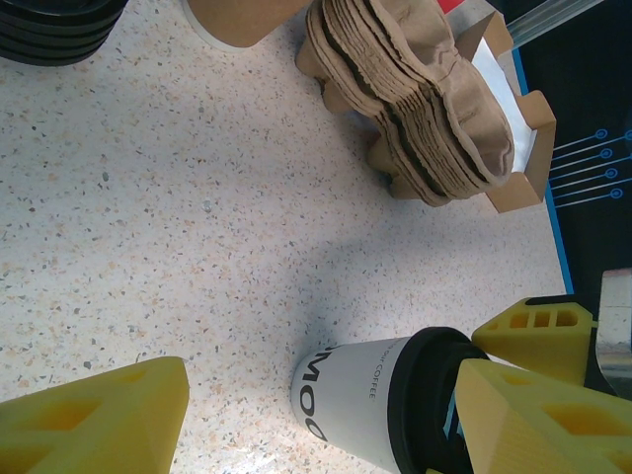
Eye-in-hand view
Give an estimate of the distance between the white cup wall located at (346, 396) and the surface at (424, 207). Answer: 26.4 cm
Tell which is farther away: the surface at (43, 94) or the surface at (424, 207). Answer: the surface at (424, 207)
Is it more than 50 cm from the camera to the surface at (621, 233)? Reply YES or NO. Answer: YES
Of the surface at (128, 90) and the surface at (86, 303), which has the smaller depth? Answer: the surface at (86, 303)
